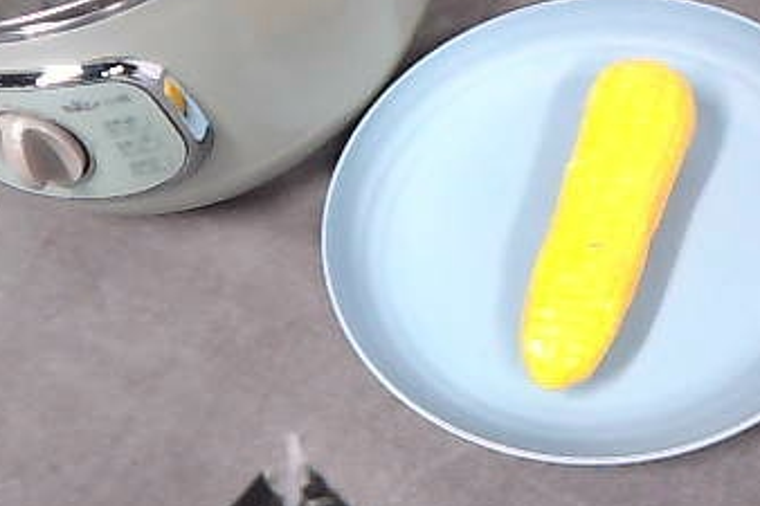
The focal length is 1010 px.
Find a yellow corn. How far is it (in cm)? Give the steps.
Location: (639, 118)
Endpoints: (549, 388), (657, 64)
Size in pixels = √((657 - 549)² + (388 - 64)²) = 342 px
Real size ≈ 12.8 cm
Distance = focal length × real size / size in pixels = 1010 × 12.8 / 342 = 37.8 cm
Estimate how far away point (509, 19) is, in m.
0.42
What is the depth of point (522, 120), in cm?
42.1
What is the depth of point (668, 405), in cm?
35.3
